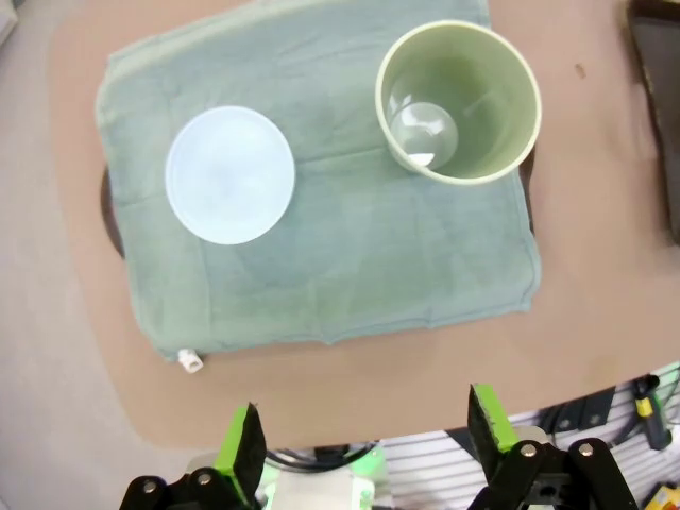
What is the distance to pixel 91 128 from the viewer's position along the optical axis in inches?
12.95

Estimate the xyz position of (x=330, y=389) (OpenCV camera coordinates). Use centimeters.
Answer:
(-0.4, 13.3, 39.1)

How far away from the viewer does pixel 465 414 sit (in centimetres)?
40.3

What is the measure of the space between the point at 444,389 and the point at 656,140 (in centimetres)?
39.9

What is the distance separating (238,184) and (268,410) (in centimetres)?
24.1

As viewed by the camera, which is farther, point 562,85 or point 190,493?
point 562,85

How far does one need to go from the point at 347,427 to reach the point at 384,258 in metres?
0.20

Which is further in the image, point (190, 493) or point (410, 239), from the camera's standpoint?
point (410, 239)

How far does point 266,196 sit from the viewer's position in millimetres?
319

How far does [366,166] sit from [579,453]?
0.29 metres

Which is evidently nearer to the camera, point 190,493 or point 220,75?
point 190,493

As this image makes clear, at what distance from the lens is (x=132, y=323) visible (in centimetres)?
36.8

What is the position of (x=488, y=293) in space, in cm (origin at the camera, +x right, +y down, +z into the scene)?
(14.6, 2.9, 34.7)

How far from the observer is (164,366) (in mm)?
383

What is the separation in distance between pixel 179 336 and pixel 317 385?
0.491 feet

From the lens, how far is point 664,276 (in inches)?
14.84

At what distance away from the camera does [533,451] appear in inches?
3.28

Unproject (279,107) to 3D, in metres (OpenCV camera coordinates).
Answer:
(-0.048, -0.137, 0.318)

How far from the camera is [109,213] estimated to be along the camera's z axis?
34.6 centimetres

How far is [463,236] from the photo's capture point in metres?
0.34

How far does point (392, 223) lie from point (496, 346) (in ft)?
0.60
